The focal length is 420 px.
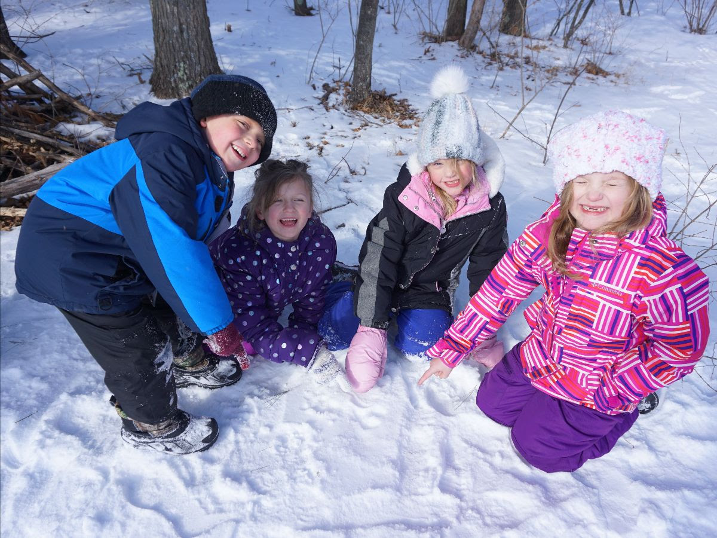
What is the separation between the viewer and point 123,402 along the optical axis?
1661 millimetres

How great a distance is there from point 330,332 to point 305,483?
763 millimetres

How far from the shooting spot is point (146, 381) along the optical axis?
1637 millimetres

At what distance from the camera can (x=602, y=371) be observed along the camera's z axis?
1.59m

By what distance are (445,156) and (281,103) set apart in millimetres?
3297

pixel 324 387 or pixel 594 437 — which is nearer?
pixel 594 437

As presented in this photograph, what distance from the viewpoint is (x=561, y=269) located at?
1508 mm

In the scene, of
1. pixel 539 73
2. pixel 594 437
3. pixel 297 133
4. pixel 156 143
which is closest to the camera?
pixel 156 143

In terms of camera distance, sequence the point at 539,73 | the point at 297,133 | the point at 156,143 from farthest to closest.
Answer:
the point at 539,73, the point at 297,133, the point at 156,143

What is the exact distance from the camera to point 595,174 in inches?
51.9

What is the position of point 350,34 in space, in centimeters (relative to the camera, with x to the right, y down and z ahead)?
(-13, -379, 683)

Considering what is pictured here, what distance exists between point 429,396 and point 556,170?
119cm

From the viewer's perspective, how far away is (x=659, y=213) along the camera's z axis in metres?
1.35

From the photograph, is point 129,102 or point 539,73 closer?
point 129,102

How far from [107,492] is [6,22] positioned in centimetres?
739

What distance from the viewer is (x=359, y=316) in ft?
7.04

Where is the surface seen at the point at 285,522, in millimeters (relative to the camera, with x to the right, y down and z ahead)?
(-276, 958, 1592)

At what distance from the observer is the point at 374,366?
2.04m

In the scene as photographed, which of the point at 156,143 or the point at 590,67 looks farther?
the point at 590,67

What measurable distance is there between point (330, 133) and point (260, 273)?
8.24 feet

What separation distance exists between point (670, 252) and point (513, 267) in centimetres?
53

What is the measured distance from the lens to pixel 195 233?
1.52 meters

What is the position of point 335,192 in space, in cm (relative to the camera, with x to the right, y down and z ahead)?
(-18, -61, 337)
